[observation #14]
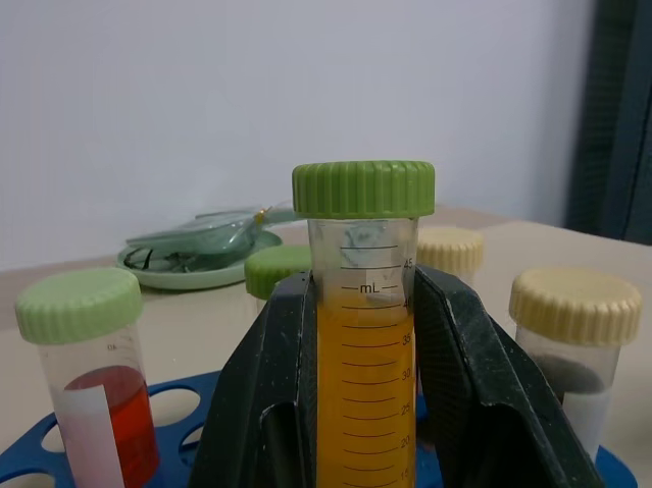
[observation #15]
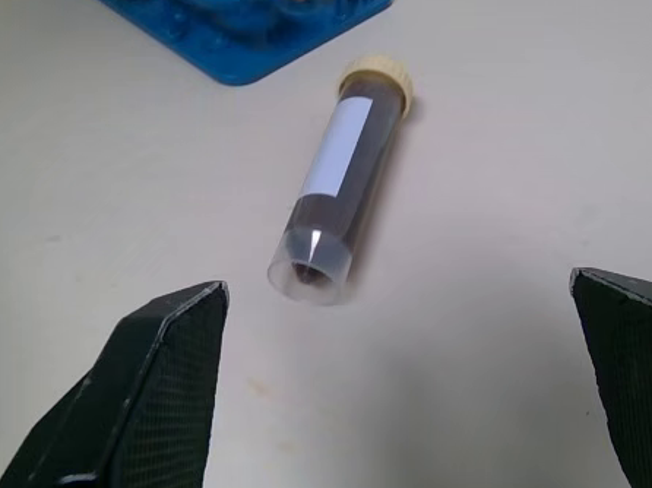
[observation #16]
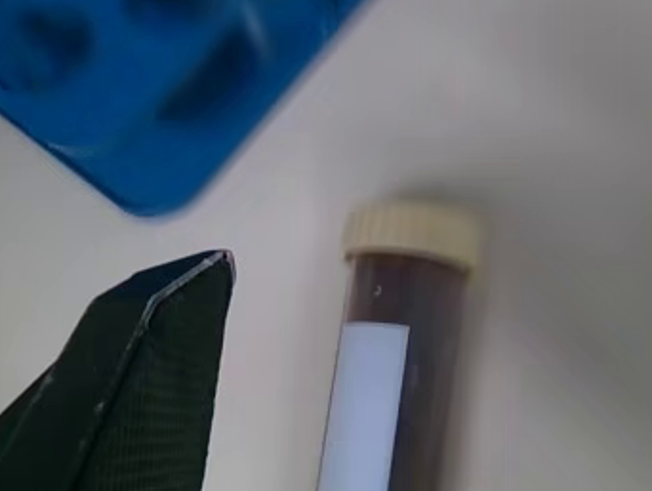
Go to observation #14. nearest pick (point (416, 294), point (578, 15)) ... Point (416, 294).
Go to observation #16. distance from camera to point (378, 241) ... 7.5 inches.
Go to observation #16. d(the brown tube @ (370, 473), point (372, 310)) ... 1.5 inches.
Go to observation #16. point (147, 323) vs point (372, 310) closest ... Point (147, 323).
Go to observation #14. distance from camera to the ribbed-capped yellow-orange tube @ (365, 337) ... 3.6 inches.
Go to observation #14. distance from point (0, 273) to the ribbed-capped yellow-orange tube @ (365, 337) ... 21.8 inches.
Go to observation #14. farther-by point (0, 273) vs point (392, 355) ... 15.0 inches.
